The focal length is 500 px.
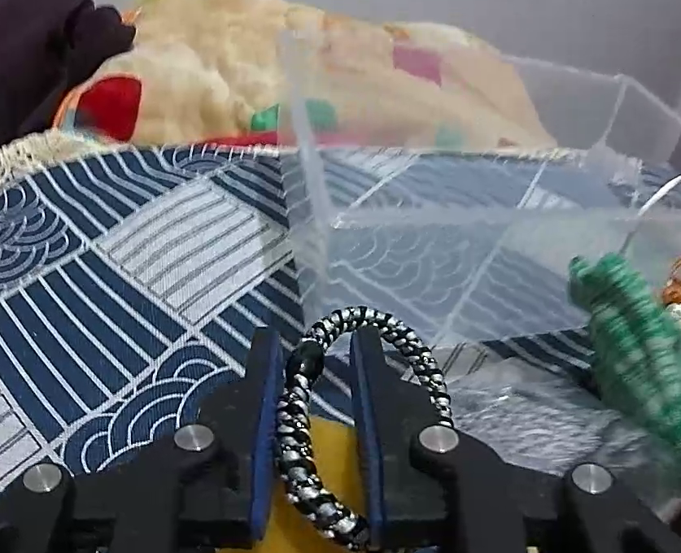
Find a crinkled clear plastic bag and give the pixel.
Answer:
(530,416)

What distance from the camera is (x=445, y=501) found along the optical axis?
0.073 meters

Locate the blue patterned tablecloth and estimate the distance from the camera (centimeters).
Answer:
[58, 311], 18.5 centimeters

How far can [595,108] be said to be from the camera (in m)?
0.313

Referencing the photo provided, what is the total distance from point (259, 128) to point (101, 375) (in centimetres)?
43.7

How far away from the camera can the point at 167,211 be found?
0.237 meters

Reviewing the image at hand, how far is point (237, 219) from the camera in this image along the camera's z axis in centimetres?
24.1

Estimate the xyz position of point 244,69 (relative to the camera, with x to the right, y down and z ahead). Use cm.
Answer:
(-12.6, -27.1, 61.0)

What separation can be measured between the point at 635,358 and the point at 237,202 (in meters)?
0.196

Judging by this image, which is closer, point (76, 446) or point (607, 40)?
point (76, 446)

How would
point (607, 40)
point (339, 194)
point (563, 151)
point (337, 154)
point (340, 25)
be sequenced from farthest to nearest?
point (607, 40) > point (340, 25) > point (563, 151) > point (337, 154) > point (339, 194)

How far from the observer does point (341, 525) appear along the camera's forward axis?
84mm

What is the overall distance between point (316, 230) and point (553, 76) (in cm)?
23.6

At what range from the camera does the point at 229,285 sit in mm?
209

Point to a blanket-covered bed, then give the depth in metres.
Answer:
(206, 55), 0.608 metres

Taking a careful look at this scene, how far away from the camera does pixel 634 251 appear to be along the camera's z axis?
0.175 meters

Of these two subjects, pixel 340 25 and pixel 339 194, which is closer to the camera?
pixel 339 194

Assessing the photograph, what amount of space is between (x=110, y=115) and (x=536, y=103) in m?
0.450

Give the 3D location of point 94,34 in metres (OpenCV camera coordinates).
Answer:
(-0.315, -0.303, 0.529)

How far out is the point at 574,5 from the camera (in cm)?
150.2

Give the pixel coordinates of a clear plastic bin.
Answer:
(482,213)
